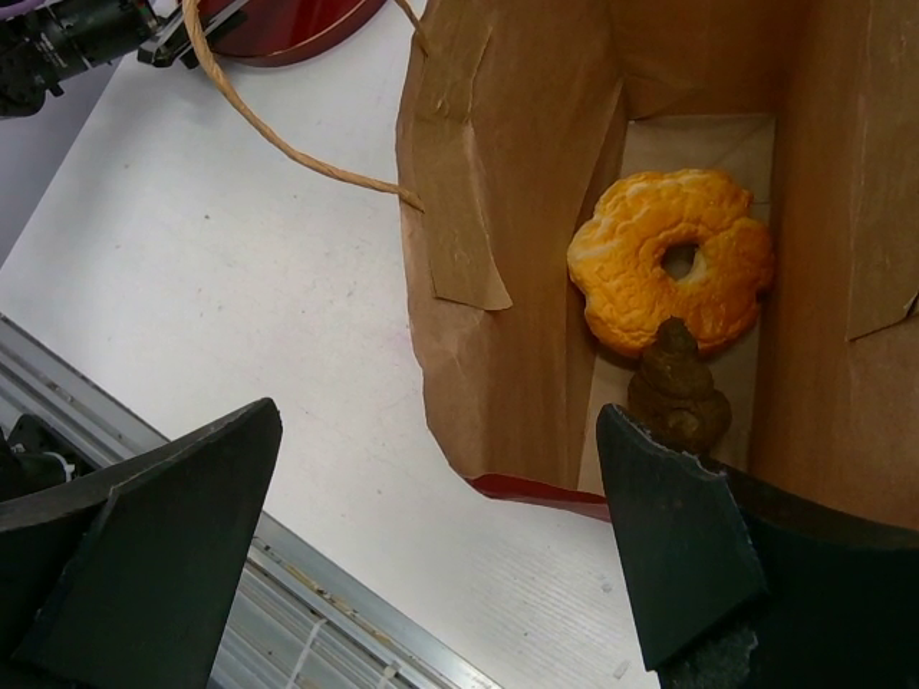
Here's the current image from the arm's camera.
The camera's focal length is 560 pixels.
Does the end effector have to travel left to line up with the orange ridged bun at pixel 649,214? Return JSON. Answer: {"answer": false}
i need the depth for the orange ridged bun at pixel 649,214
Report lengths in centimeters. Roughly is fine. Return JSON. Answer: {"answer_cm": 39}
